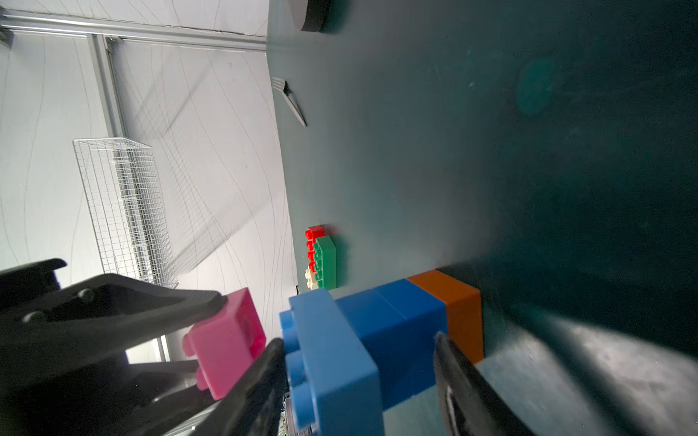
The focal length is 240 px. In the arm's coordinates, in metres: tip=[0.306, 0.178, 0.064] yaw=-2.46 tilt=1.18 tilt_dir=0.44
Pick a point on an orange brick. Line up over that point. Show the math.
Orange brick: at (459, 295)
Where the gripper would land: (464, 317)
Gap right in the image ≈ 0.005 m (measured in the arm's xy plane; from this camera angle, the point appears left of the landing spot)
Gap up in the image ≈ 0.016 m
Image right, in the arm's axes = (cos(yaw), sin(yaw)) = (cos(-2.46), sin(-2.46)) = (-0.777, -0.630)
Image up, in the arm's axes = (-sin(yaw), cos(yaw)) = (0.630, -0.777)
Move = gap right × image right + gap up × image up = 0.005 × (-0.777, -0.630) + 0.016 × (0.630, -0.777) = (0.006, -0.016) m
New position = tip + move = (0.306, 0.178) + (0.006, -0.016) = (0.312, 0.162) m
Length of the move = √(0.006² + (-0.016)²) = 0.017 m
Lined up before moving (within 0.02 m)? 0.017 < 0.02, so yes
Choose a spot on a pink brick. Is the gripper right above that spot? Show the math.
Pink brick: at (226, 341)
Where the gripper would land: (464, 317)
Gap right in the image ≈ -0.028 m
Gap up in the image ≈ -0.001 m
Image right, in the arm's axes = (cos(yaw), sin(yaw)) = (cos(-2.46), sin(-2.46)) = (-0.777, -0.630)
Image up, in the arm's axes = (-sin(yaw), cos(yaw)) = (0.630, -0.777)
Move = gap right × image right + gap up × image up = -0.028 × (-0.777, -0.630) + (-0.001) × (0.630, -0.777) = (0.021, 0.018) m
New position = tip + move = (0.306, 0.178) + (0.021, 0.018) = (0.327, 0.196) m
Length of the move = √(0.021² + 0.018²) = 0.028 m
Lined up (within 0.02 m)? 0.028 ≥ 0.02, so no
